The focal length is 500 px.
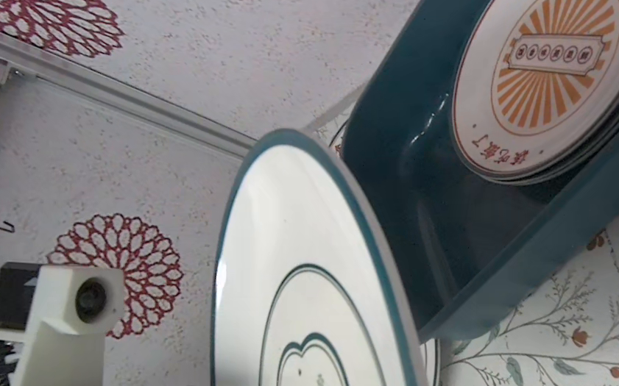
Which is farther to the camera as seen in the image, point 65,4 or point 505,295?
point 65,4

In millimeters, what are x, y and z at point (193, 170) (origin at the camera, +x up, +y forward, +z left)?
(28, 901, 175)

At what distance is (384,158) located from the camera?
1.553ft

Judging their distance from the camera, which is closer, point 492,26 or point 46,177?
point 492,26

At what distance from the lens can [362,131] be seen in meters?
0.47

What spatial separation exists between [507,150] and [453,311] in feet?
0.41

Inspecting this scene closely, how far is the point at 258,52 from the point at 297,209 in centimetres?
55.6

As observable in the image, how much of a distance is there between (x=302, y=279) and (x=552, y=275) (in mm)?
203

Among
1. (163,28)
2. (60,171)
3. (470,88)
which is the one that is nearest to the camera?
(470,88)

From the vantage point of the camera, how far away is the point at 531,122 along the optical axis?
0.32 m

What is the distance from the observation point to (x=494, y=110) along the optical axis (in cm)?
36.2

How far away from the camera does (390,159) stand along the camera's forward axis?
0.47 metres

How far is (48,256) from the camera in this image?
30.71 inches

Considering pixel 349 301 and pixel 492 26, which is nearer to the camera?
pixel 349 301

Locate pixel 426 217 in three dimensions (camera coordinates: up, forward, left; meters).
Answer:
(-0.021, 0.427, -0.105)

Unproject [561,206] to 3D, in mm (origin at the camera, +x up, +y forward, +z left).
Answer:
(-5, 222, -123)

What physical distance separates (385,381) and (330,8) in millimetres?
525

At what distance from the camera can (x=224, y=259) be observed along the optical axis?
22.8cm

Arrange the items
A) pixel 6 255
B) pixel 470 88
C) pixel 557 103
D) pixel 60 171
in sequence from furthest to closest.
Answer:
1. pixel 60 171
2. pixel 6 255
3. pixel 470 88
4. pixel 557 103

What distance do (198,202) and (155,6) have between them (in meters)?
0.31

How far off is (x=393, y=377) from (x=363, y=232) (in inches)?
1.17

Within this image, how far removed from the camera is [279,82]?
746mm

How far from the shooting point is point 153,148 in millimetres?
881
